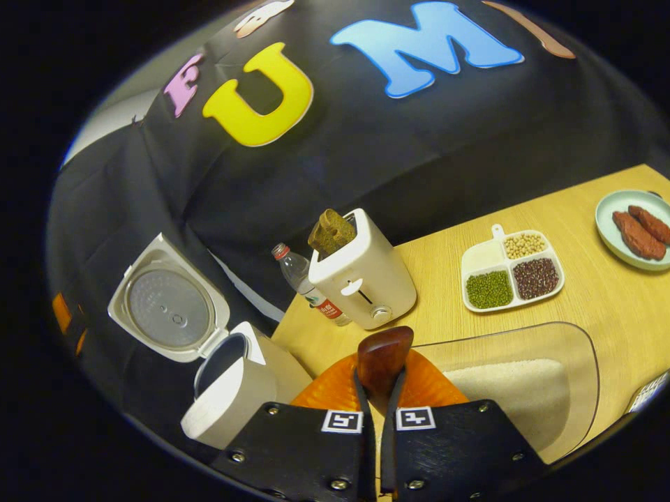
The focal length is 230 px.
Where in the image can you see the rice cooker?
(229, 390)

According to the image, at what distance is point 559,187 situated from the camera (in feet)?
0.96

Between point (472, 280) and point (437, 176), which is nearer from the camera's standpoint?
point (472, 280)

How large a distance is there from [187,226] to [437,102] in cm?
80.3

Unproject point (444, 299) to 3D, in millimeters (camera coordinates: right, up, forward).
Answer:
(174, -90, 326)

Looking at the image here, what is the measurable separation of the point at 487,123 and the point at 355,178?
32.5 centimetres

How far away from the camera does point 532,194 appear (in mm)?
340

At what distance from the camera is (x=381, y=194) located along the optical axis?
0.49 metres

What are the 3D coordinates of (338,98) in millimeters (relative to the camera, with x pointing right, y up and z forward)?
(-14, 370, 382)

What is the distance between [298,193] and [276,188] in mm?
69

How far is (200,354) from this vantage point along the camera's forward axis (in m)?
0.39

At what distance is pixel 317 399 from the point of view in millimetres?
81

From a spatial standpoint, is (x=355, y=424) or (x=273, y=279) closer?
(x=355, y=424)

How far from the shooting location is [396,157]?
16.75 inches

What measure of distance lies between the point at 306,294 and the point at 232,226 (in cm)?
41.9

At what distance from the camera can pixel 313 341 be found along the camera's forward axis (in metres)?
0.46

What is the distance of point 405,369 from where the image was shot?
10.0cm

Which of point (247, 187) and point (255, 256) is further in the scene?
point (255, 256)
